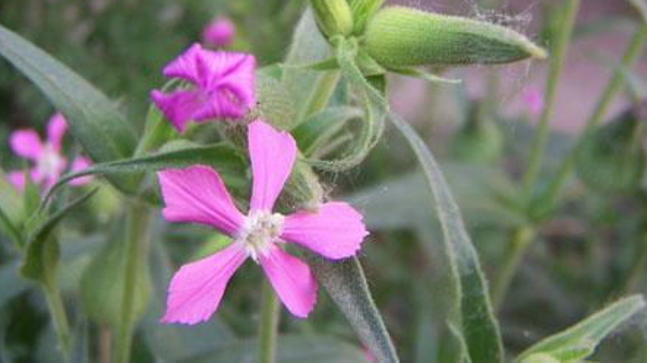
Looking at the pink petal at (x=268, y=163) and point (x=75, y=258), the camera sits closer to the pink petal at (x=268, y=163).
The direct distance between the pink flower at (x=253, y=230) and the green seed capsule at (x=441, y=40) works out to 3 centimetres.
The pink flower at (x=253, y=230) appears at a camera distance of 18 centimetres.
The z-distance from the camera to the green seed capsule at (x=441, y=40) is 17 centimetres.
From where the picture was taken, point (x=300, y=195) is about 18 centimetres away.
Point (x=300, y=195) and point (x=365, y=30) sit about 2 centimetres from each other.
